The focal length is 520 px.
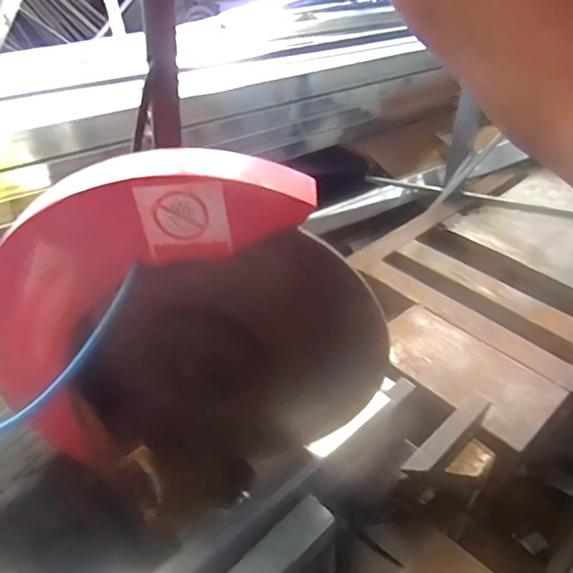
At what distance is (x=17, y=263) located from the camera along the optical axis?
0.323m

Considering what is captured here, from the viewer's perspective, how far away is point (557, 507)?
1.024 m

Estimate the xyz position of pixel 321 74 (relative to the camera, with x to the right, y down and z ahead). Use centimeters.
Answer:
(6.8, -41.6, 98.9)

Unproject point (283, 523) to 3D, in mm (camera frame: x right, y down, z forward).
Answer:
(-3, 195, 453)

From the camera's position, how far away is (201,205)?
11.47 inches

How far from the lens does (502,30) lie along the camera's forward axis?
20.6 centimetres

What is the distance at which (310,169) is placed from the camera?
1.164m

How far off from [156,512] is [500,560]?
0.409 meters

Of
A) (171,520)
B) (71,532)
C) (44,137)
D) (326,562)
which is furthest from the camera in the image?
(44,137)

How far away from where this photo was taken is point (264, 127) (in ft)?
3.652

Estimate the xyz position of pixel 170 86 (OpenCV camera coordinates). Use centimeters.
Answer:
(-8.3, -14.3, 35.8)

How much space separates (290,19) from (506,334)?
1.305 m

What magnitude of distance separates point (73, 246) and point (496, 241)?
0.751 m

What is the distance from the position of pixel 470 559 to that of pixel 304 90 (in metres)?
0.848

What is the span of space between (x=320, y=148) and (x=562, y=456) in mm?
774

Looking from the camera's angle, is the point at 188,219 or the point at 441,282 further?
the point at 441,282

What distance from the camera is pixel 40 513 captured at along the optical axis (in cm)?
65.0

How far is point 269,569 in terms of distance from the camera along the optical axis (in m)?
0.421

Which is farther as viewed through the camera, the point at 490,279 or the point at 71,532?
the point at 490,279

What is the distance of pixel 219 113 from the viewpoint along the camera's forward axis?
1103mm

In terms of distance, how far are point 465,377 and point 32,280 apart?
51.3cm

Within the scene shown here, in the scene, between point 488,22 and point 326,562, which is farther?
point 326,562

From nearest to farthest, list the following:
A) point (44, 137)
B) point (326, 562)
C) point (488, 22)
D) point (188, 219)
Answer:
point (488, 22), point (188, 219), point (326, 562), point (44, 137)
